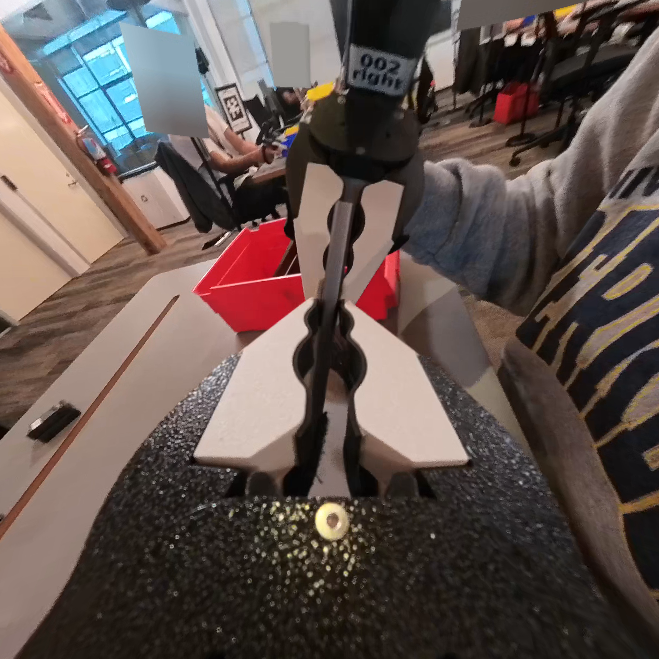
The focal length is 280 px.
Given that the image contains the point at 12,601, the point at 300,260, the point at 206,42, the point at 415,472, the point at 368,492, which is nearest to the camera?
the point at 415,472

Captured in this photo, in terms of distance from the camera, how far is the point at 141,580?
43 millimetres

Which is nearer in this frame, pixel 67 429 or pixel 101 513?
pixel 101 513

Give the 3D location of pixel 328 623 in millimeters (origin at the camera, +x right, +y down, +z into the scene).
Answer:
(0, 42, 39)

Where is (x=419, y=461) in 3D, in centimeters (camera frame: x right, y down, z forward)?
(2.1, 3.0, 6.3)

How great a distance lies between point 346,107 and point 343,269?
0.418 ft

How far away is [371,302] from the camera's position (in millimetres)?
375

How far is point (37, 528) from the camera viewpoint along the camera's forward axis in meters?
0.320

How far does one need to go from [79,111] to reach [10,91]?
0.638 m

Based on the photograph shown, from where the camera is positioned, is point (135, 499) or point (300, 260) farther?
point (300, 260)

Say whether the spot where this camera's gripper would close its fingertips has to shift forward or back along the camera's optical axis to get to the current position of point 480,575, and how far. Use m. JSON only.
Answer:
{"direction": "back", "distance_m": 0.108}

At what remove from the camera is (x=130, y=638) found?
38mm

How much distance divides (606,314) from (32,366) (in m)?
3.273

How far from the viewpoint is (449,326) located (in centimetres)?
35.7

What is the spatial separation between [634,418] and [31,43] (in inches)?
241.95

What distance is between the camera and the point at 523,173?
213.2 centimetres

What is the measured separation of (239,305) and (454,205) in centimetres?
31.3

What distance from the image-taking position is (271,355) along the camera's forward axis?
0.094m

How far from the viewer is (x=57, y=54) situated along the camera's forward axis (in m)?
3.567

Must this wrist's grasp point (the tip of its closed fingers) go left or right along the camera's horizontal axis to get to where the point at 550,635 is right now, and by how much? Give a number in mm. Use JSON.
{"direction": "right", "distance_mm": 30}

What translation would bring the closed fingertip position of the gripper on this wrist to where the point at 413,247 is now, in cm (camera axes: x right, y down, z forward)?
(9.0, -7.3, 14.5)

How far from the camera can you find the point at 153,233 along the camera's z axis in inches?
131.79

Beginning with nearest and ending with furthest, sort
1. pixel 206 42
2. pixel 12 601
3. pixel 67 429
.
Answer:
1. pixel 12 601
2. pixel 67 429
3. pixel 206 42

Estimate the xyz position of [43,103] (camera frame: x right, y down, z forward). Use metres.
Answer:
(-2.555, -2.019, 2.467)

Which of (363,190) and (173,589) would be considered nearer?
(173,589)

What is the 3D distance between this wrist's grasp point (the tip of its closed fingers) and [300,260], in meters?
0.032

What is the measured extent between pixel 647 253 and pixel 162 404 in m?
0.529
